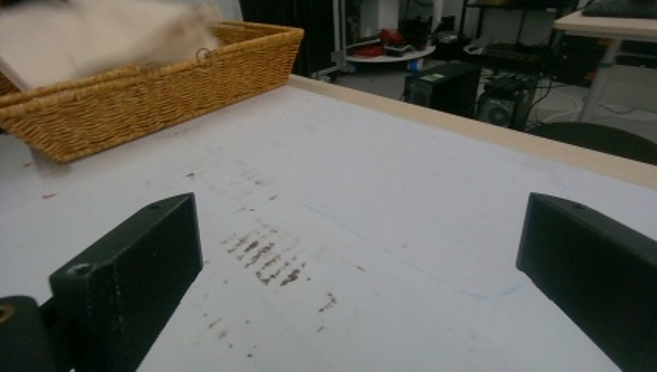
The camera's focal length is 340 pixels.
the blurred cloth @ (93, 30) depth value = 16.2 in
the basket @ (155, 86) camera range = 15.7 in
the surface at (213, 67) z-depth = 17.3 in
the surface at (208, 106) observed depth = 18.6 in
viewer distance to the surface at (318, 44) = 92.6 in
